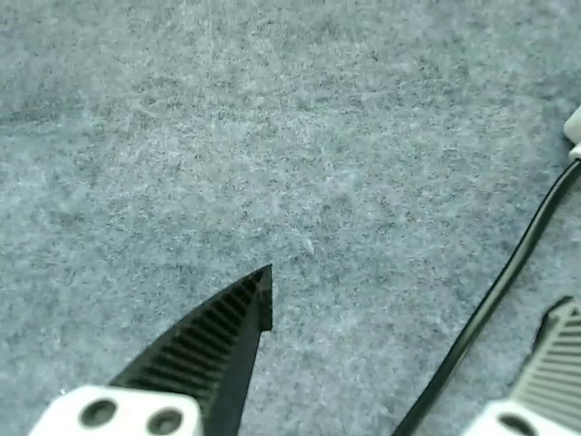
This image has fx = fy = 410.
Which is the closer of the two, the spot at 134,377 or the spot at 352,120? spot at 134,377
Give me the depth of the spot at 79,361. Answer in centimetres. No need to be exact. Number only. 16
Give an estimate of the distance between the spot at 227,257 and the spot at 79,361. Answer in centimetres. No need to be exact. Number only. 7
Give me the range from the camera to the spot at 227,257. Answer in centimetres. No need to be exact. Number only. 16
